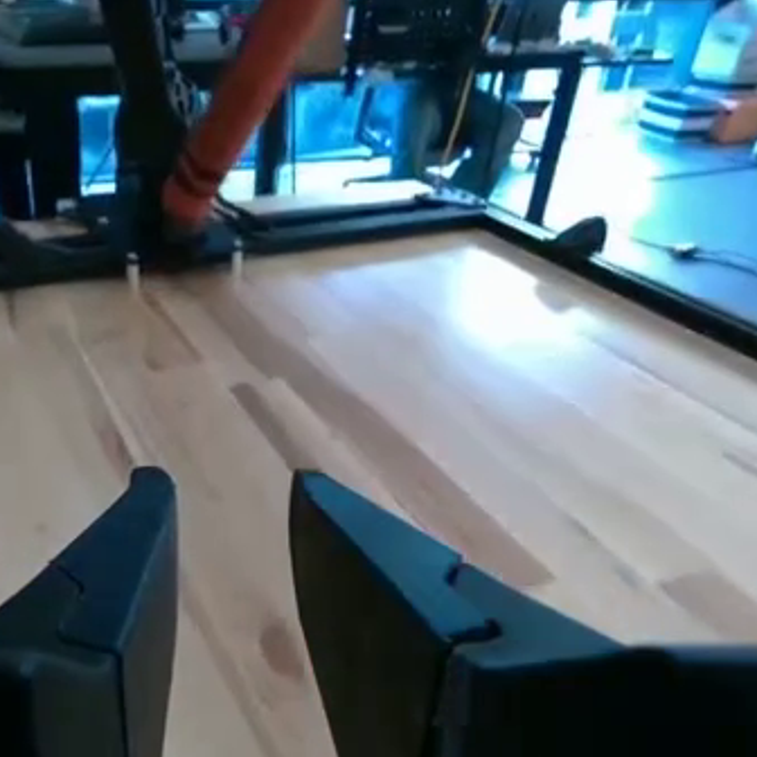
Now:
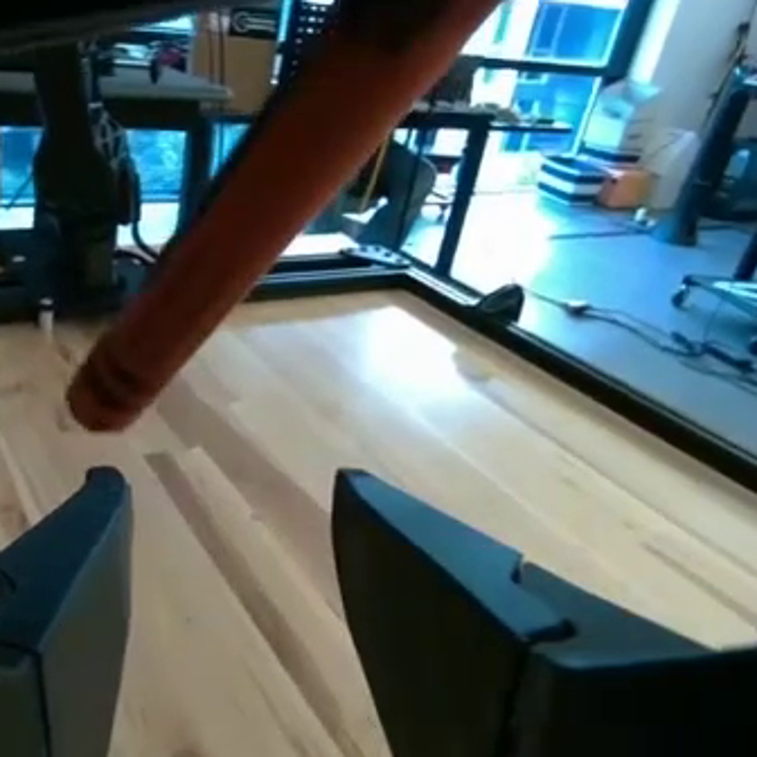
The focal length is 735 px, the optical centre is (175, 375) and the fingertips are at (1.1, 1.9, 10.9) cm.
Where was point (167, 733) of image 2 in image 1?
[259, 611]
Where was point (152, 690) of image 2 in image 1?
[240, 578]
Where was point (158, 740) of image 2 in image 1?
[251, 614]
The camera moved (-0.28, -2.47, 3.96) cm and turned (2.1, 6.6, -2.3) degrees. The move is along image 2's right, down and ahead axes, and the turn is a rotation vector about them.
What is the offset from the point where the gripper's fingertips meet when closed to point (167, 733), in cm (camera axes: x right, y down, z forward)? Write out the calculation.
In image 1: (259, 611)
Lens distortion: small
Without the rotation = (259, 611) rotated by (-2.1, -6.6, 2.3) degrees = (164, 641)
Disparity in y = 641 - 733 = -92 px
Pixels from centre = 641 - 375 = 266 px
Depth = (focal length * move down - pixels from centre * move ahead) / disparity = (735 * (-2.47) - 266 * 3.96) / (-92) = (-1815.45 - 1053.36) / (-92) = -2868.81 / (-92) = 31.2 cm
Right of the camera = (x - centre x) * depth / focal length = (167 - 175) * 31.2 / 735 = -0.3 cm
Down from the camera = (y - centre y) * depth / focal length = (733 - 375) * 31.2 / 735 = 15.2 cm
From the fingertips = (right, down, depth) - fingertips = (-0.3, 15.2, 31.2) - (1.1, 1.9, 10.9) = (-1.4, 13.3, 20.3) cm
Between the fingers? no
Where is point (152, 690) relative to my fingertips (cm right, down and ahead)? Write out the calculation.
In image 1: (240, 578)
Lens distortion: small
Without the rotation = (240, 578) rotated by (-2.1, -6.6, 2.3) degrees = (147, 607)
Disparity in y = 607 - 690 = -83 px
Pixels from centre = 607 - 375 = 232 px
Depth = (focal length * move down - pixels from centre * move ahead) / disparity = (735 * (-2.47) - 232 * 3.96) / (-83) = (-1815.45 - 918.72) / (-83) = -2734.17 / (-83) = 32.9 cm
Right of the camera = (x - centre x) * depth / focal length = (152 - 175) * 32.9 / 735 = -1.0 cm
Down from the camera = (y - centre y) * depth / focal length = (690 - 375) * 32.9 / 735 = 14.1 cm
From the fingertips = (right, down, depth) - fingertips = (-1.0, 14.1, 32.9) - (1.1, 1.9, 10.9) = (-2.1, 12.2, 22.0) cm
Between the fingers? no
